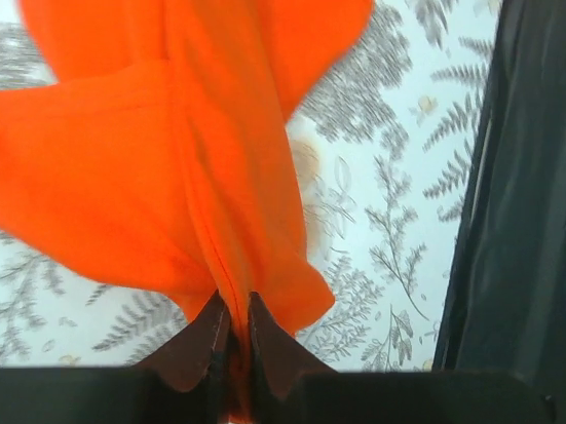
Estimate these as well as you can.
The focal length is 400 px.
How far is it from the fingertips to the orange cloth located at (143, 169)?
approximately 96 mm
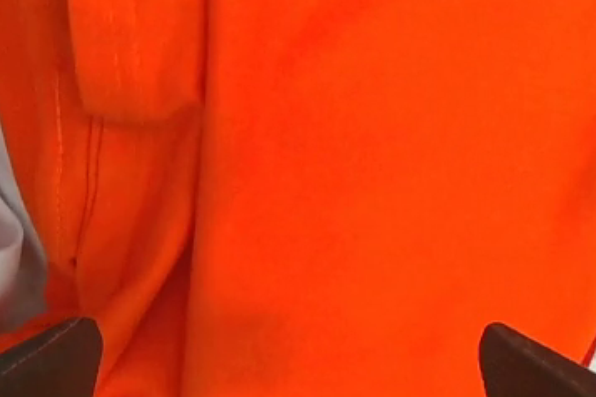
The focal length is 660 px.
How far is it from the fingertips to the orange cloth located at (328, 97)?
approximately 83 mm
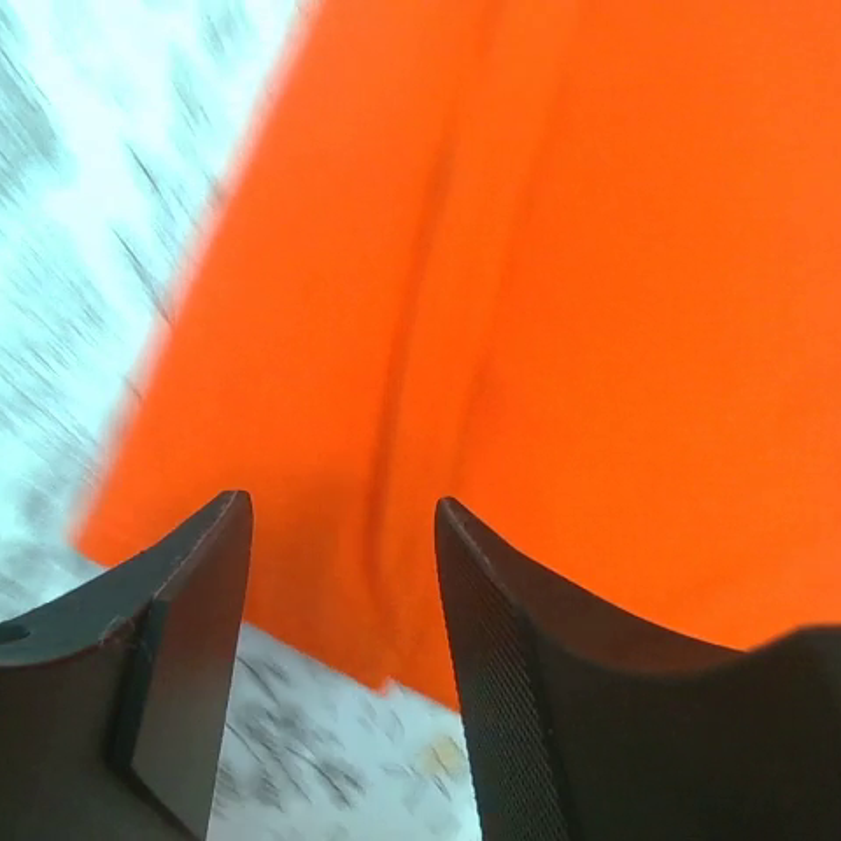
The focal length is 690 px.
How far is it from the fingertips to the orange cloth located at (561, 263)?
approximately 118 mm
